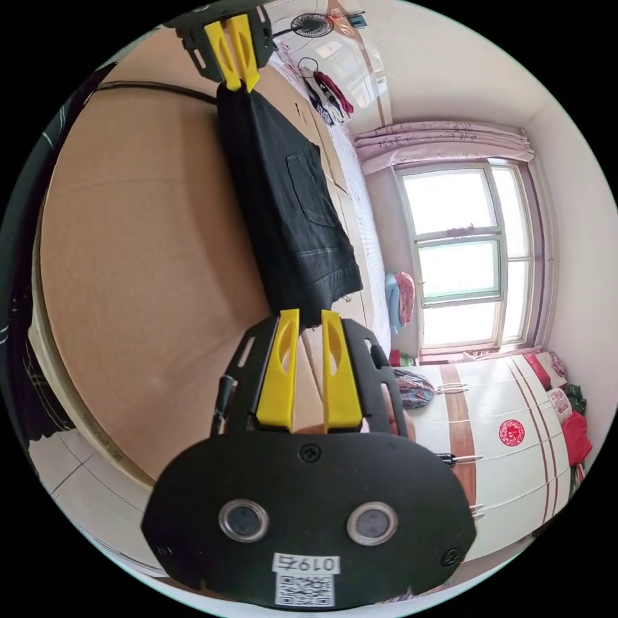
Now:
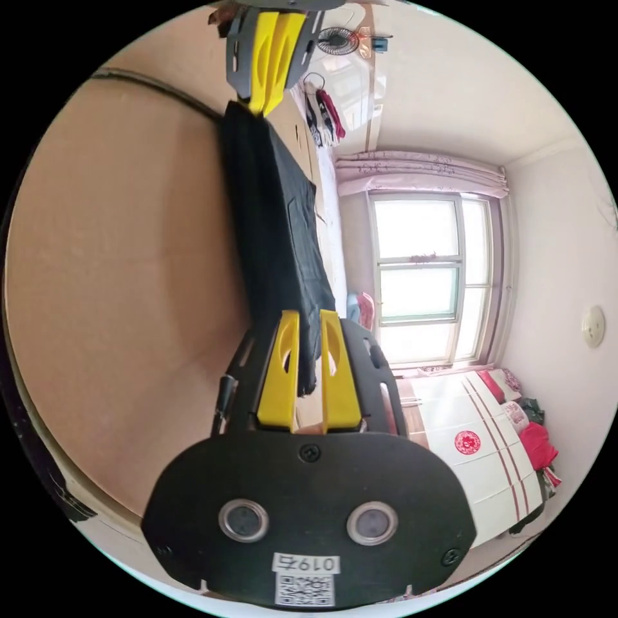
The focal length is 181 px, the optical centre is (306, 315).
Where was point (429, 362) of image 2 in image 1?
[475, 345]
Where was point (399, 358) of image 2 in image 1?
[444, 341]
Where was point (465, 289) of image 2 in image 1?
[507, 263]
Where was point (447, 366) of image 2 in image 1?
[494, 349]
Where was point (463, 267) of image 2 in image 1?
[503, 239]
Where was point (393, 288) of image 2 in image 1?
[433, 266]
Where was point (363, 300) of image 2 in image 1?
[402, 280]
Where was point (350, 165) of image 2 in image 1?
[370, 142]
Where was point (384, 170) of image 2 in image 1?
[405, 143]
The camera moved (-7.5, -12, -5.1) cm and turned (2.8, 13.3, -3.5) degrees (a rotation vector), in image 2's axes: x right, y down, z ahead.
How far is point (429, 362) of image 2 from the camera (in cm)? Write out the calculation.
Same point in image 1: (475, 345)
Lens distortion: too large to triangulate
Depth by eye ≈ 466.5 cm
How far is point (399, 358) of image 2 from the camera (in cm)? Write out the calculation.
Same point in image 1: (444, 341)
Lens distortion: too large to triangulate
Depth by eye ≈ 482.6 cm
